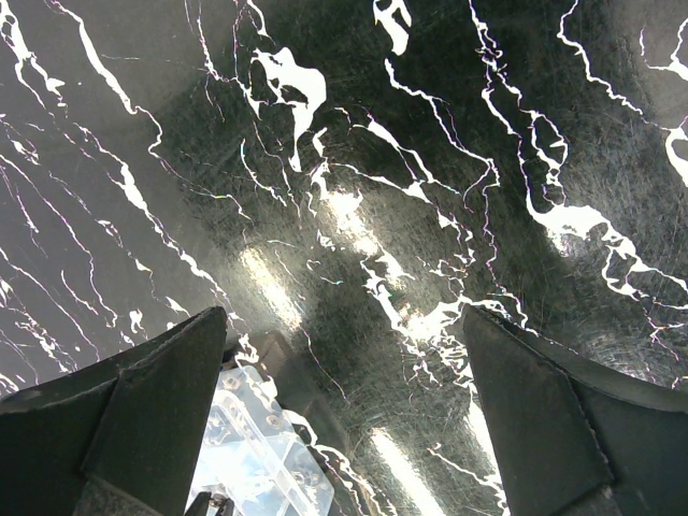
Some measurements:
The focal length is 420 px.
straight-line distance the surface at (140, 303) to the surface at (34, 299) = 106 mm
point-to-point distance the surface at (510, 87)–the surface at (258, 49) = 114 mm
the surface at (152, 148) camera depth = 235 mm
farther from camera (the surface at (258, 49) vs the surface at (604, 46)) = the surface at (258, 49)
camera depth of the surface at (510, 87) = 172 mm
